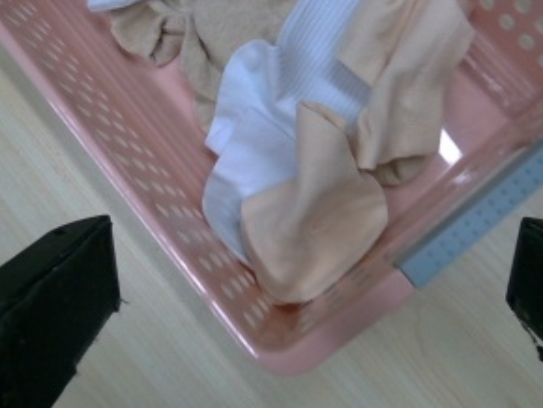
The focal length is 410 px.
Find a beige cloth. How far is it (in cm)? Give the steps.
Location: (313, 221)
Edges: (269, 292), (349, 152)
Size in the image = sqrt((349 - 269)^2 + (292 - 152)^2) = 161 px
Real size: about 8.1 cm
Depth = focal length * real size / size in the image = 410 * 8.1 / 161 = 20.6 cm
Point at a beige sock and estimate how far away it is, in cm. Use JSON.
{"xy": [399, 122], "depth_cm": 20.7}
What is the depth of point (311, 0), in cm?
22.4
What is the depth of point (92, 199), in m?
0.253
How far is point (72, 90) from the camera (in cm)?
18.9
